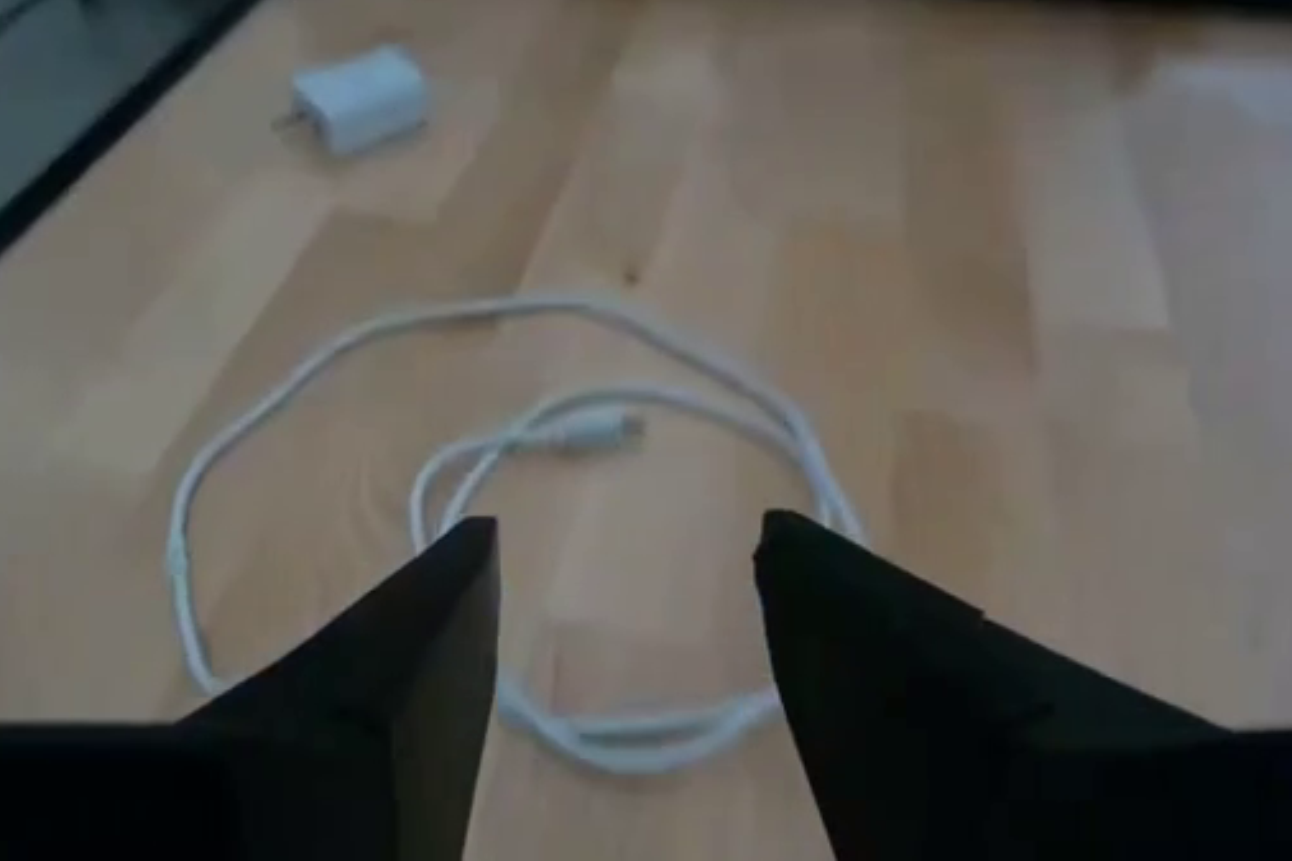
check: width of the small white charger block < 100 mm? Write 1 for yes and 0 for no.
1
